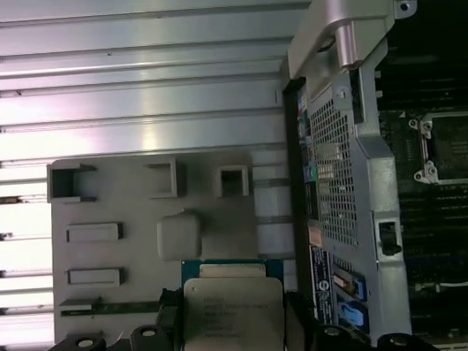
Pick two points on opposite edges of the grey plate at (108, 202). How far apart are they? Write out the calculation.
True size ≈ 21.7 cm
Edges: (53, 251), (257, 241)
Apparent size = √((257 − 53)² + (251 − 241)²) = 204 px
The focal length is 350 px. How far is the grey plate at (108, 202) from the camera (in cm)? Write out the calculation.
Distance = focal length × true size / apparent size = 350 × 21.7 / 204 = 37.2 cm
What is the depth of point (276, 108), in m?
0.386
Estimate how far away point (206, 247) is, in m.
0.370
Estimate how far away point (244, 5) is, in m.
0.393
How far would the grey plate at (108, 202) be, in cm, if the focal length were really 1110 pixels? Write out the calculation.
Distance = focal length × true size / apparent size = 1110 × 21.7 / 204 = 118.1 cm
